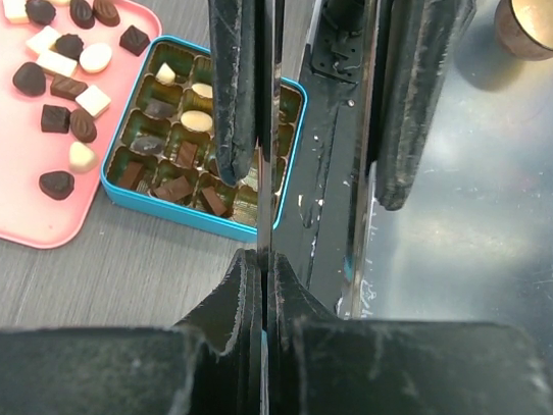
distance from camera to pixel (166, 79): 0.446 meters
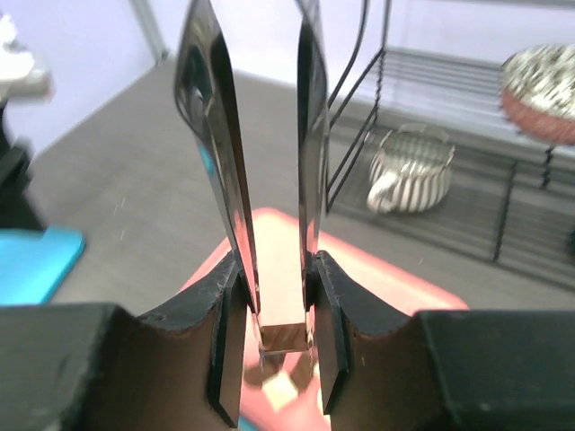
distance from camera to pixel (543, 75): 0.352 meters
